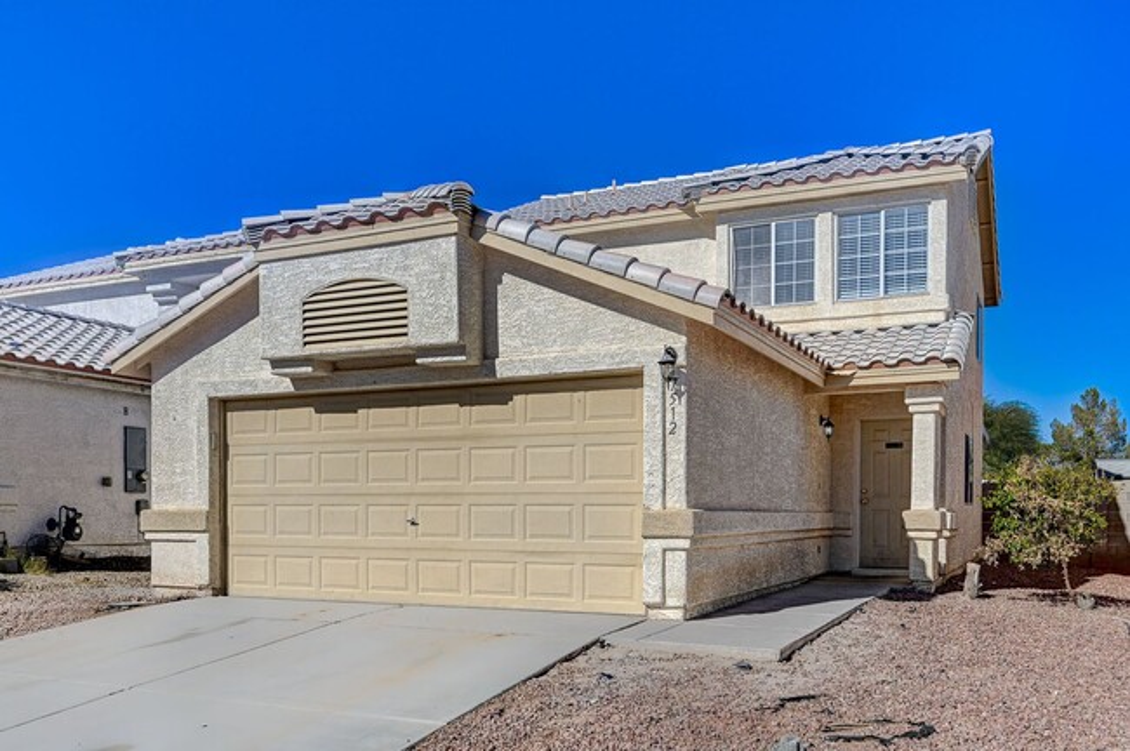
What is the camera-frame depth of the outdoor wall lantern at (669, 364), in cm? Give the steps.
Edges: (668, 344), (668, 383)
Physical size across the line of sight ≈ 35.5 cm
Size in the image = 383 - 344 = 39 px
Focal length ≈ 970 px
Distance from the camera = focal length · physical size / size in the image = 970 · 35.5 / 39 = 882.9 cm
